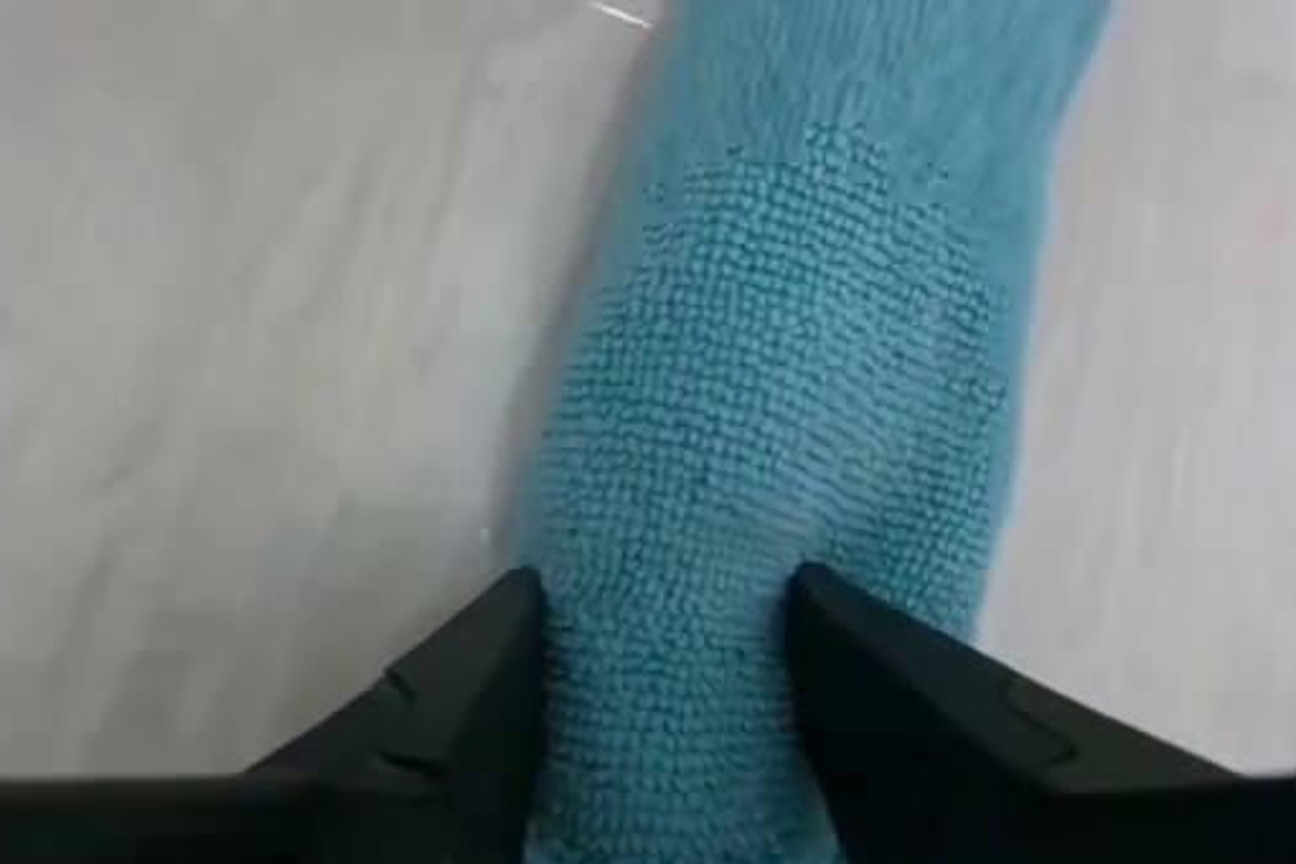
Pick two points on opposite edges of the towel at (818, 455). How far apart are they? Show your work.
True size: about 6.0 cm
Edges: (558, 402), (1006, 494)
Size in the image = sqrt((1006 - 558)^2 + (494 - 402)^2) = 457 px
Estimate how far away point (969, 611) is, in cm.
10.6
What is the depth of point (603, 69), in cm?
14.1
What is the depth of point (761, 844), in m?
0.090
